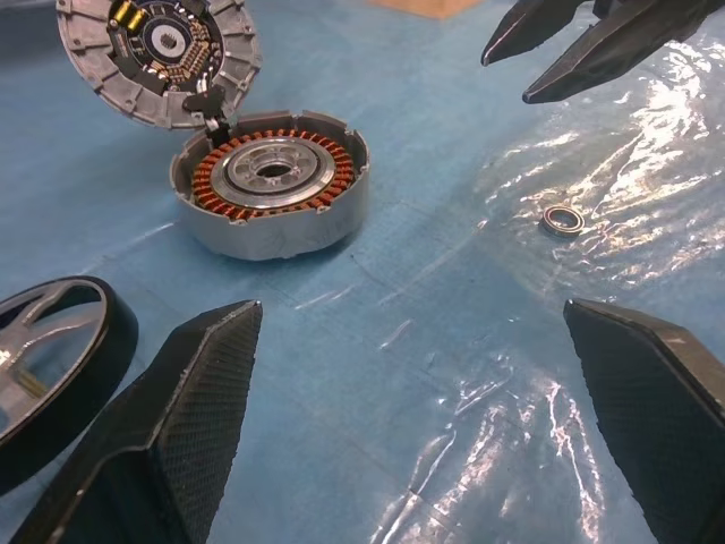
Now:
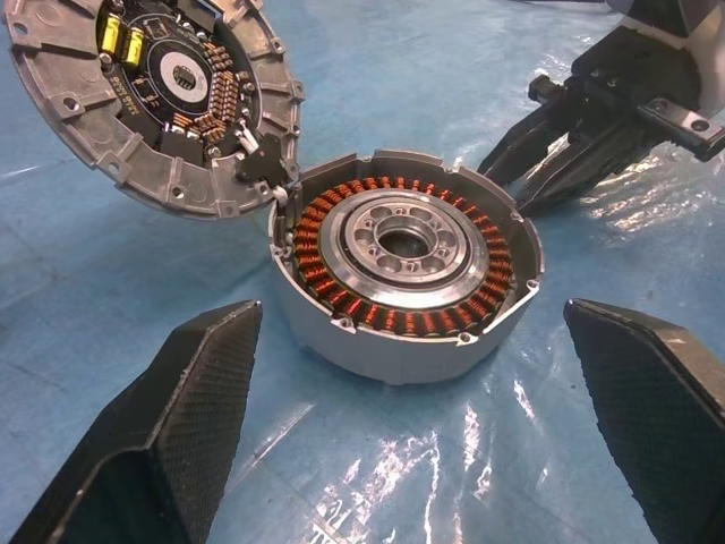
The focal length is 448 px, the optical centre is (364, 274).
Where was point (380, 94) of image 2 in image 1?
[447, 125]
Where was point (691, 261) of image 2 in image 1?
out of view
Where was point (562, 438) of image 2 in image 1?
hidden
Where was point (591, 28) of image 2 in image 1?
hidden
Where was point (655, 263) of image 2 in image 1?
out of view
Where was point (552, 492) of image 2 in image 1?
hidden
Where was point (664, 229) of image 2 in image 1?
out of view
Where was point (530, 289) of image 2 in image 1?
hidden
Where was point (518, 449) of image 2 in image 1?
hidden
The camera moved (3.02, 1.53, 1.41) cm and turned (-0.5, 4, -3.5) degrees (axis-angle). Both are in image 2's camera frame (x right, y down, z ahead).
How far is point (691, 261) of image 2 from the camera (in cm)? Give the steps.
Same point in image 1: out of view, so can't triangulate
Estimated depth: about 20.4 cm
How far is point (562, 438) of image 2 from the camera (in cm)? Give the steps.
Same point in image 1: hidden, so can't triangulate
Estimated depth: about 13.9 cm
